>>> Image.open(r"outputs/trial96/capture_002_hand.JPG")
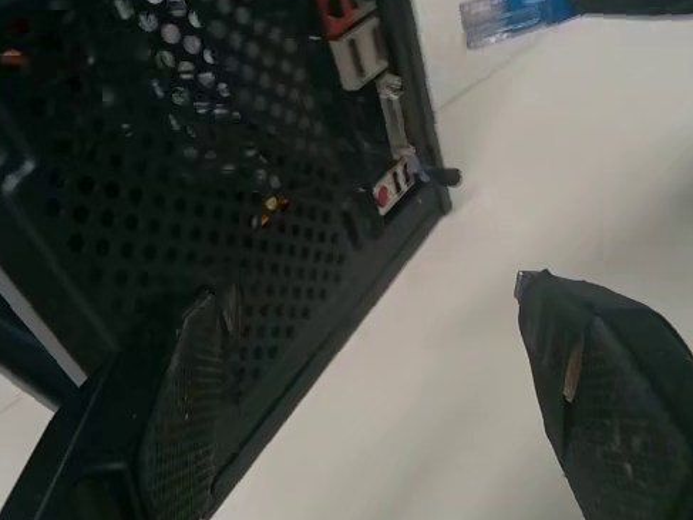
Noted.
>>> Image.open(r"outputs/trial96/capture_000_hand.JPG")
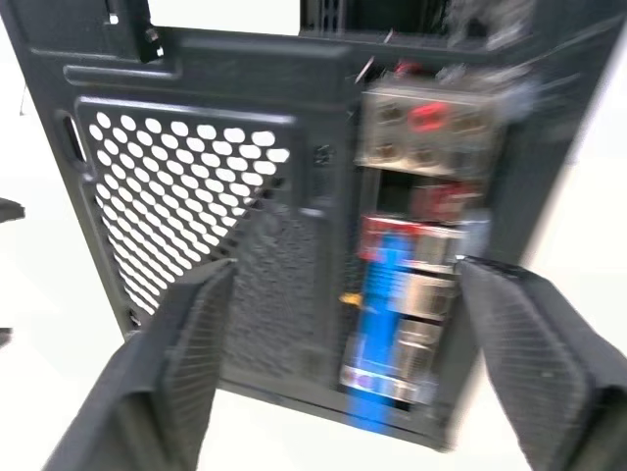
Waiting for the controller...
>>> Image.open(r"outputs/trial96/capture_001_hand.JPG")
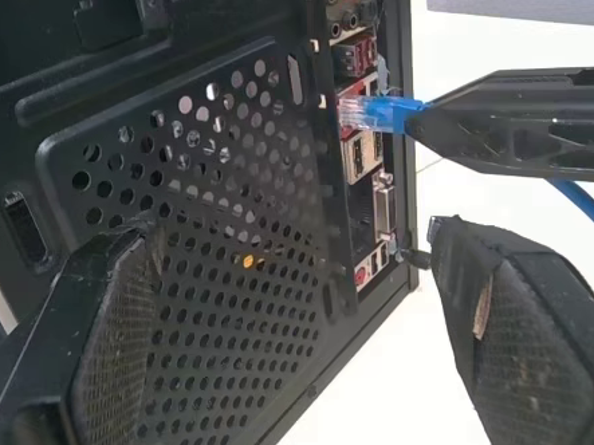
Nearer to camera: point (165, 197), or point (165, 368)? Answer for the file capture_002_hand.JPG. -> point (165, 368)
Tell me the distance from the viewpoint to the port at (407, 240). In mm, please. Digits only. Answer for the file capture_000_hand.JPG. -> 140
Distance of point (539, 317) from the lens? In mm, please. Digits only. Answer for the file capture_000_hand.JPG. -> 68
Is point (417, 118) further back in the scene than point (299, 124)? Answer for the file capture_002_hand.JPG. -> Yes
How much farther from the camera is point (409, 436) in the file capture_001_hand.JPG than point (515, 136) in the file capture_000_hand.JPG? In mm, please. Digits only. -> 119
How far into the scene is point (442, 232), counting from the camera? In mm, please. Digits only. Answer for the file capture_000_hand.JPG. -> 134
